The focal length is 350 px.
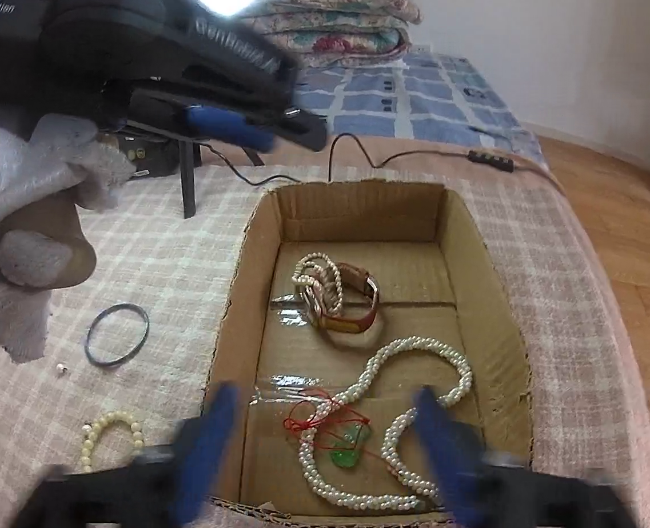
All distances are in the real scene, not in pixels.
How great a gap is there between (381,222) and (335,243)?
4.8 cm

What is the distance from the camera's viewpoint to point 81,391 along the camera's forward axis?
0.232 meters

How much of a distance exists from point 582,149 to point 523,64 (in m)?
0.508

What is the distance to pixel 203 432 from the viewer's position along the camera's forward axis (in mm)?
85

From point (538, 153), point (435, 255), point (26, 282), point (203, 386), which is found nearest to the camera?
point (26, 282)

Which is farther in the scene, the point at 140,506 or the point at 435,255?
the point at 435,255

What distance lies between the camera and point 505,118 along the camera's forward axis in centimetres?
67.0

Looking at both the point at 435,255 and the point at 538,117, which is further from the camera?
the point at 538,117

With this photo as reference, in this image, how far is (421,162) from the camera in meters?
0.459

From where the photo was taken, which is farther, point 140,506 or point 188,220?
point 188,220

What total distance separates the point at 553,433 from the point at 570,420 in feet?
0.063

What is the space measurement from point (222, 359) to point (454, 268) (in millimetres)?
200

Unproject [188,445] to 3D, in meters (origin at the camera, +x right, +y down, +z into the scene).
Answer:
(-0.036, 0.046, 0.078)

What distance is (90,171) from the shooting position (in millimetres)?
88

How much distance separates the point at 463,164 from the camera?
45.4 centimetres

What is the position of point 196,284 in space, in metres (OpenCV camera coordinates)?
(-0.120, 0.018, 0.313)

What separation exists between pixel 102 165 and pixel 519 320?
0.296 m

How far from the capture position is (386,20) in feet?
2.745

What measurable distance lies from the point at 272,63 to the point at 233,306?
156mm

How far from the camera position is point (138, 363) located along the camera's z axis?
0.252 m

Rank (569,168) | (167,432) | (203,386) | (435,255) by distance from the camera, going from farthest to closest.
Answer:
(569,168)
(435,255)
(203,386)
(167,432)

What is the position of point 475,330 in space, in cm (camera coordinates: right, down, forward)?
(10.9, 4.6, 23.5)

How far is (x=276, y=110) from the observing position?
121 mm
